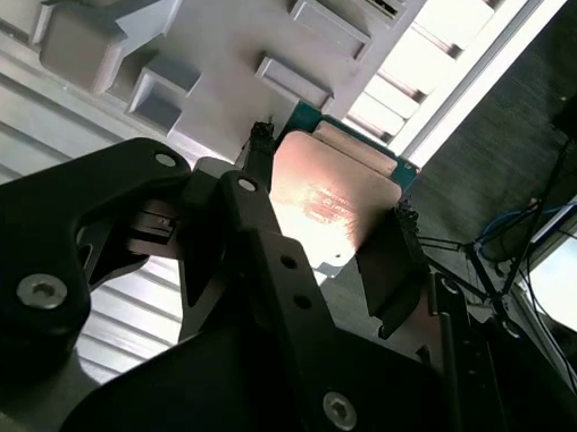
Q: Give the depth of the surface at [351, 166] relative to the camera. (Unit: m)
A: 0.137 m
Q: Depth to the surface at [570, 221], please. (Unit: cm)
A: 123.5 cm
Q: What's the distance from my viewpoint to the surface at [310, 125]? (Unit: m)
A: 0.135 m
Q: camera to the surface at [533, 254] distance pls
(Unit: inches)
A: 51.5 in
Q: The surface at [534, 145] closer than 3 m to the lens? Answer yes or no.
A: yes
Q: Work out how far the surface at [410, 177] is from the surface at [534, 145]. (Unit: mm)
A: 1317 mm
